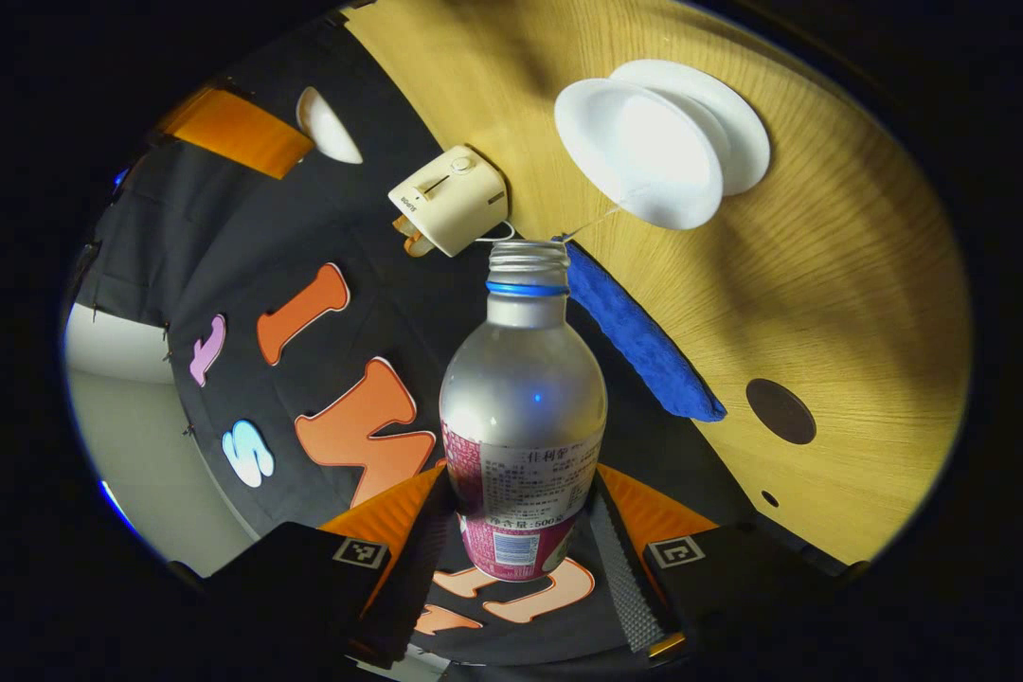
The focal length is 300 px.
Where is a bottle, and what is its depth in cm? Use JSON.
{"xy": [525, 389], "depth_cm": 8.4}
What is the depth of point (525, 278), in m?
0.088
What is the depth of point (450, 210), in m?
0.419
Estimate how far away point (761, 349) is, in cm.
20.3
